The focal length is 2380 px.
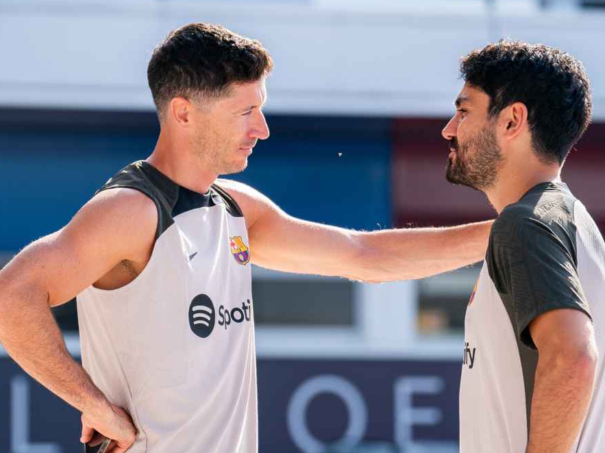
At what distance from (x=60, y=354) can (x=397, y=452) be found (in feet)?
34.9

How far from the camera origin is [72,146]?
19.3m

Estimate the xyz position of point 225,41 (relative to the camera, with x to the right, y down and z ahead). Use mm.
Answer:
(-174, -416, 5342)

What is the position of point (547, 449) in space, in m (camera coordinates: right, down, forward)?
(0.44, 0.40, 4.24)

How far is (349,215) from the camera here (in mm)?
19250

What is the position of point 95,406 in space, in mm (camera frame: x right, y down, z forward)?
(-413, 359, 4756)

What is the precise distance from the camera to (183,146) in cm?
530

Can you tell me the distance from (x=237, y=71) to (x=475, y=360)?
99 centimetres

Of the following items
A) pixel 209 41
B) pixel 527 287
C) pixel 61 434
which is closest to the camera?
pixel 527 287

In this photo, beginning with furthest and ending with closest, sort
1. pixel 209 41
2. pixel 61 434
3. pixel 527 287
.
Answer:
pixel 61 434
pixel 209 41
pixel 527 287

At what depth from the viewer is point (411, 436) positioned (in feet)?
65.4

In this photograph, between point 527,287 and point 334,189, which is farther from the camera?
point 334,189

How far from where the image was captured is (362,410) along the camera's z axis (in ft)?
64.9

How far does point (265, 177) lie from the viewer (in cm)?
1926

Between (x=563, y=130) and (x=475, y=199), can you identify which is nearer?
(x=563, y=130)

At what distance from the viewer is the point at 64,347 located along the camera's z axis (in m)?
4.87

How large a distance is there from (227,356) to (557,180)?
79 centimetres

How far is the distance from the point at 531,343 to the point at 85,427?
1.00 meters

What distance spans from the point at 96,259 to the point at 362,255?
1.57 m

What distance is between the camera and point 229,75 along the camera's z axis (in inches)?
210

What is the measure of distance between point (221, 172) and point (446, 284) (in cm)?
1585

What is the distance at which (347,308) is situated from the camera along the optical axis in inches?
829

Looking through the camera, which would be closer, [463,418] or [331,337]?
[463,418]
